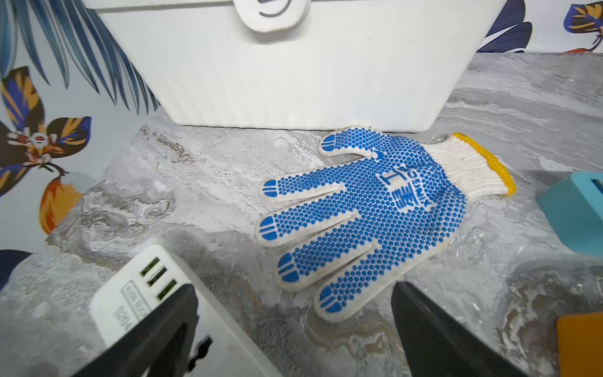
What's nearer the camera in this picture, the surface at (532, 60) or the surface at (512, 221)? surface at (512, 221)
What's nearer the camera in this picture, the surface at (482, 229) or the surface at (110, 198)? surface at (482, 229)
Estimate the distance between the camera and the surface at (51, 344). Report lengths in cm. 14.5
Tell me how far into the scene the surface at (296, 239) sits, measured from the camera. Report lengths in cm. 17.6
